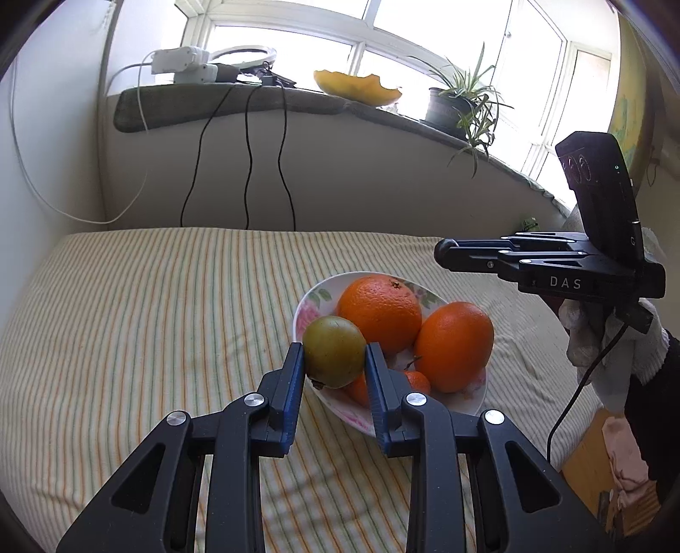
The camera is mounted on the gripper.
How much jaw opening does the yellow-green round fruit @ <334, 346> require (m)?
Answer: 0.027 m
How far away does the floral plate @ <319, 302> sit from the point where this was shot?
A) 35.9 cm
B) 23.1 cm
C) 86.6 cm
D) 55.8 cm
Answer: B) 23.1 cm
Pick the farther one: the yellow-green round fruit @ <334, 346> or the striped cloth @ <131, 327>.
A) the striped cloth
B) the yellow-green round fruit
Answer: A) the striped cloth
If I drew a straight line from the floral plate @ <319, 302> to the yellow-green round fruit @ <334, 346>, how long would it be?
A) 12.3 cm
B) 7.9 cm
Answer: A) 12.3 cm
